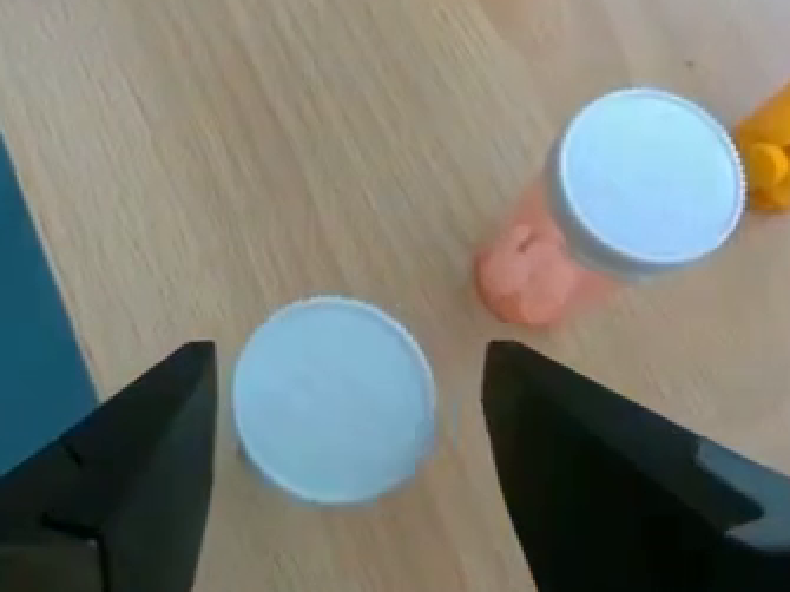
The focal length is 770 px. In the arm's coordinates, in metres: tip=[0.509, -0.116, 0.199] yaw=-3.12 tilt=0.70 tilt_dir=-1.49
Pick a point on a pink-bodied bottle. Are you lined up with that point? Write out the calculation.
Pink-bodied bottle: at (644, 187)
Going straight down, the gripper lands at: (372, 387)
Error right in the image ≈ 0.038 m
Error up in the image ≈ 0.025 m
Image right, in the arm's axes = (cos(yaw), sin(yaw)) = (cos(-3.12), sin(-3.12)) = (-1.000, -0.022)
Image up, in the arm's axes = (-sin(yaw), cos(yaw)) = (0.022, -1.000)
Move = error right × image right + error up × image up = 0.038 × (-1.000, -0.022) + 0.025 × (0.022, -1.000) = (-0.037, -0.026) m
Goal = tip + move = (0.509, -0.116) + (-0.037, -0.026) = (0.472, -0.142) m
Length of the move = √((-0.037)² + (-0.026)²) = 0.045 m
Lined up (within 0.02 m)? 0.045 ≥ 0.02, so no
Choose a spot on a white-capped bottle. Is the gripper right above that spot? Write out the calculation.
White-capped bottle: at (331, 395)
Going straight down, the gripper lands at: (372, 387)
Error right in the image ≈ -0.006 m
Error up in the image ≈ -0.003 m
Image right, in the arm's axes = (cos(yaw), sin(yaw)) = (cos(-3.12), sin(-3.12)) = (-1.000, -0.022)
Image up, in the arm's axes = (-sin(yaw), cos(yaw)) = (0.022, -1.000)
Move = error right × image right + error up × image up = -0.006 × (-1.000, -0.022) + (-0.003) × (0.022, -1.000) = (0.006, 0.003) m
Goal = tip + move = (0.509, -0.116) + (0.006, 0.003) = (0.515, -0.113) m
Length of the move = √(0.006² + 0.003²) = 0.007 m
Lined up (within 0.02 m)? 0.007 < 0.02, so yes
